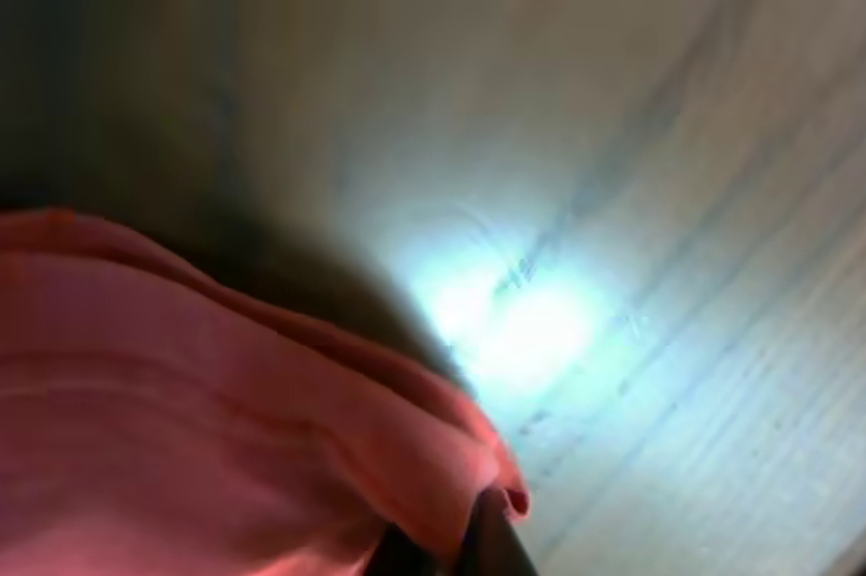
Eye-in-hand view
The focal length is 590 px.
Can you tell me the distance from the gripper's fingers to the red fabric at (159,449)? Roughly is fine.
It measures 0.05 m.
